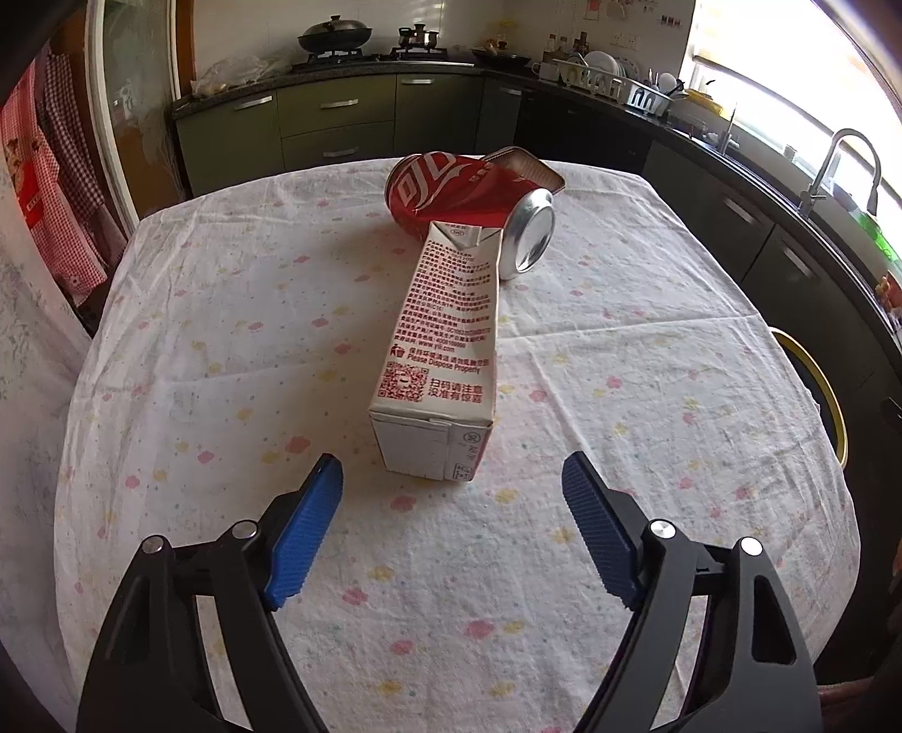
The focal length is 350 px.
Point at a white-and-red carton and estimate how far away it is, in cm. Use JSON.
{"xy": [433, 400], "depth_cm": 10.1}
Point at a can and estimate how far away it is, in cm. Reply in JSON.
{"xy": [430, 186], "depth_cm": 20.7}
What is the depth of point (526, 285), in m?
0.221
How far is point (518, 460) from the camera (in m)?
0.148
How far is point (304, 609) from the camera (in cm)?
10.1
